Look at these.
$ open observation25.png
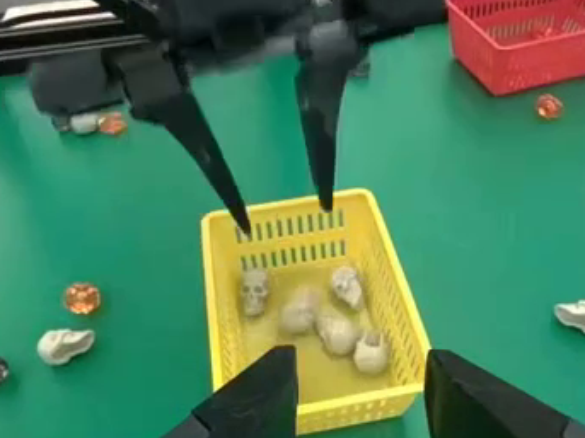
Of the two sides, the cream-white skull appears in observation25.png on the left.
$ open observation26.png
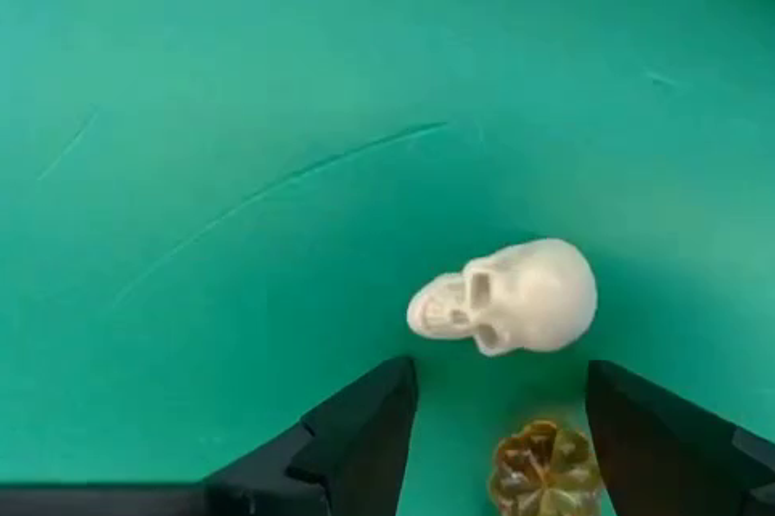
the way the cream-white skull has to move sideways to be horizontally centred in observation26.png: left.
